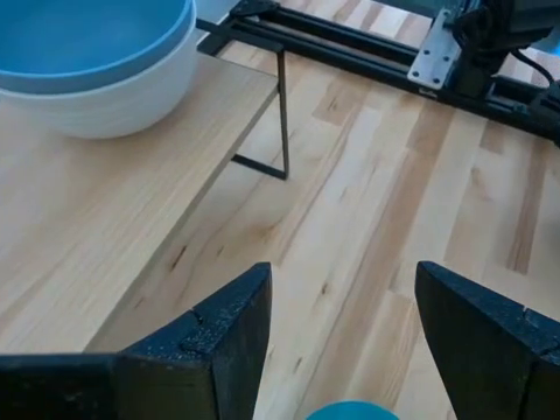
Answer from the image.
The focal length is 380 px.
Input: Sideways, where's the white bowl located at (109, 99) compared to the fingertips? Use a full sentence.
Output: I need to move sideways to line up with the white bowl located at (109, 99), and the move is 13.3 cm left.
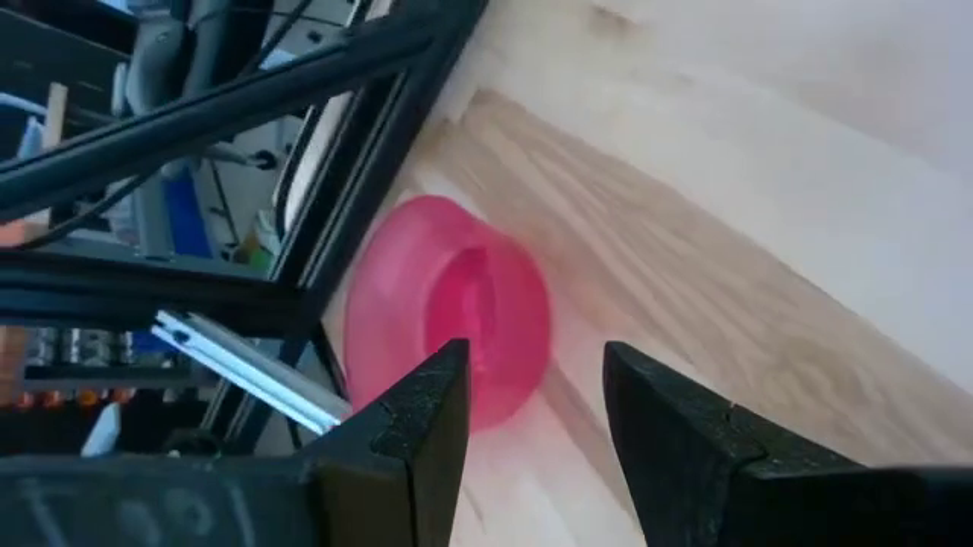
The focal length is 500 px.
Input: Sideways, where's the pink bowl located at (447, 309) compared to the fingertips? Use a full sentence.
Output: I need to move sideways to line up with the pink bowl located at (447, 309), and the move is 3.5 cm left.
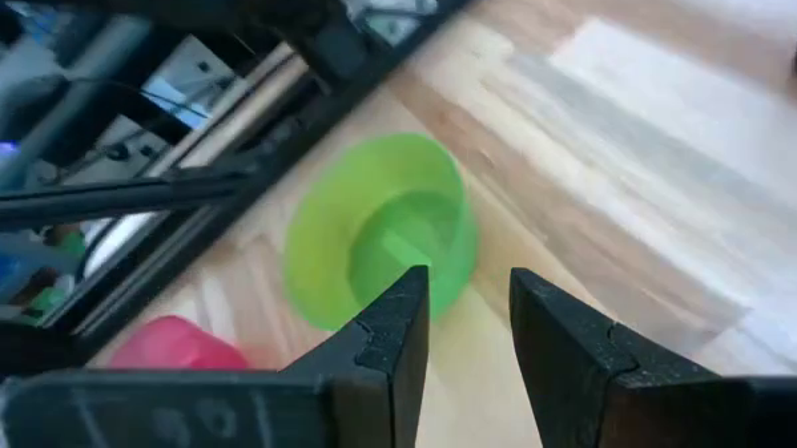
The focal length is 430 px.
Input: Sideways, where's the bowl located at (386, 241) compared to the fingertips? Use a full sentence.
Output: I need to move sideways to line up with the bowl located at (386, 241), and the move is 4.1 cm left.
